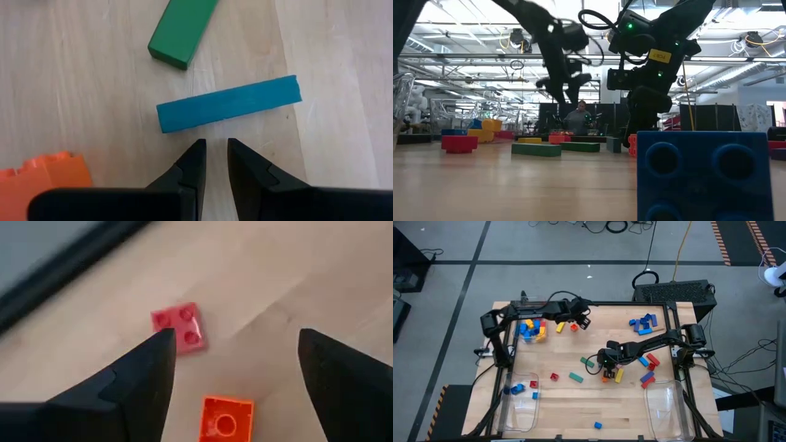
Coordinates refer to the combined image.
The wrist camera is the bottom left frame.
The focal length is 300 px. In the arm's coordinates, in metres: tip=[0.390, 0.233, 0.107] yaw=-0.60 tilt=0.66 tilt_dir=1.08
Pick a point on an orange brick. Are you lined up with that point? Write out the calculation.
Orange brick: at (225, 423)
Where the gripper would land, going straight down: (236, 367)
Error right in the image ≈ -0.009 m
Error up in the image ≈ -0.035 m
Image right, in the arm's axes = (cos(yaw), sin(yaw)) = (cos(-0.60), sin(-0.60)) = (0.825, -0.565)
Image up, in the arm's axes = (-sin(yaw), cos(yaw)) = (0.565, 0.825)
Move = error right * image right + error up * image up = -0.009 * (0.825, -0.565) + (-0.035) * (0.565, 0.825) = (-0.027, -0.024) m
Target = tip + move = (0.390, 0.233) + (-0.027, -0.024) = (0.363, 0.209) m
Distance to move = sqrt((-0.027)^2 + (-0.024)^2) = 0.036 m
Lined up (within 0.02 m)? 0.036 >= 0.02, so no
